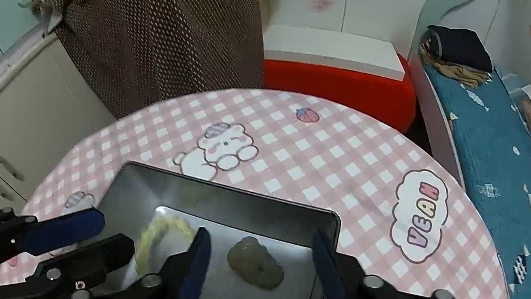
[request] Which has the larger depth value, the brown dotted cloth or the pale green jade pendant?
[reply] the brown dotted cloth
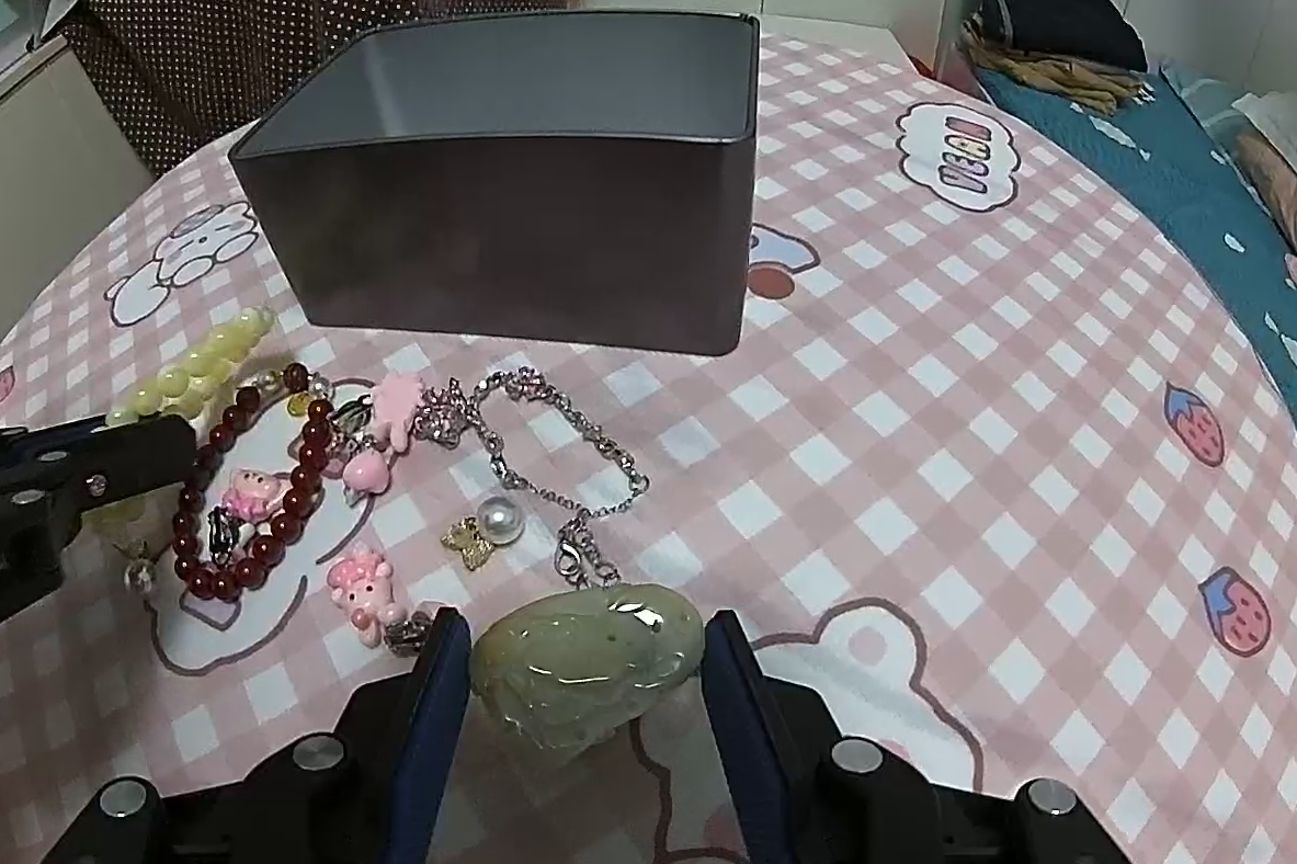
[request] Which has the larger depth value, the green carved jade pendant or the grey metal box?
[reply] the grey metal box
